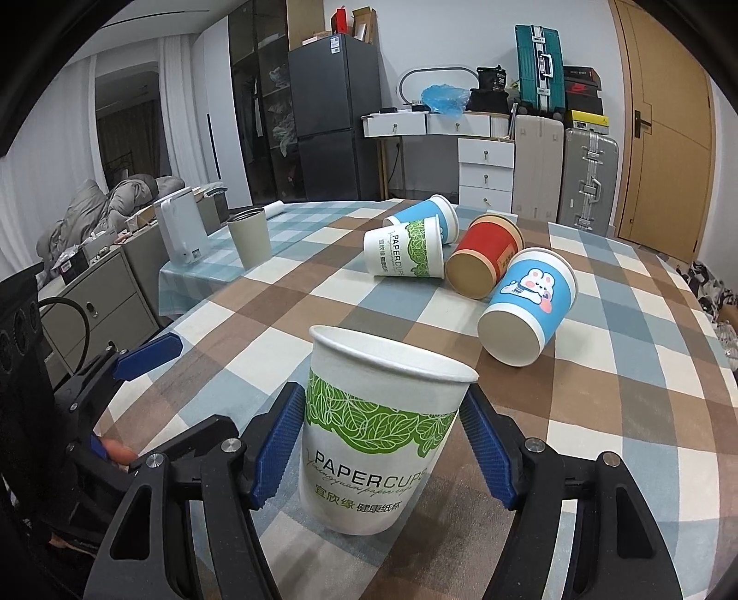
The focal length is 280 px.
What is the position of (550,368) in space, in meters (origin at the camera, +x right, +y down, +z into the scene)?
(0.140, 0.041, 0.201)

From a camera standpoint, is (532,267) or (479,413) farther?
(532,267)

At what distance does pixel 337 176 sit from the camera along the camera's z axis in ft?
7.568

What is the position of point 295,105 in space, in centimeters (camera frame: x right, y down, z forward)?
(-80.3, -199.8, 201.4)

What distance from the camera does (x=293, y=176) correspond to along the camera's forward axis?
2616mm

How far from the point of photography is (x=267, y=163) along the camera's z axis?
8.744 ft

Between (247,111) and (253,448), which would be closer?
(253,448)

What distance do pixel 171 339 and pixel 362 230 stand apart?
380mm

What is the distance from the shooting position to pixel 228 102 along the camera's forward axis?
2269mm

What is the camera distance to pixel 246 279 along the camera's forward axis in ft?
1.221

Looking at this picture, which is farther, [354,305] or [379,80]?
[379,80]

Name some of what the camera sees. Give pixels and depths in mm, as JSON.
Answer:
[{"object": "checked tablecloth", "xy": [614, 405], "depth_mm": 158}, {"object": "blue rabbit cup", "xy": [530, 305], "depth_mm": 182}, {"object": "red cup", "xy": [483, 258], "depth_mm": 256}, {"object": "white appliance", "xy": [181, 227], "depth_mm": 646}]

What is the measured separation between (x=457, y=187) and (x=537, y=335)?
7.497 ft

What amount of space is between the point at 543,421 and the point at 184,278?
0.867 meters

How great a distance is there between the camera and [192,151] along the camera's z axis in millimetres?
2448

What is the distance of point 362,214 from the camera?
1.869 feet

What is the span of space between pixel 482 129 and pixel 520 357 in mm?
1750

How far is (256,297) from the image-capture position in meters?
0.326
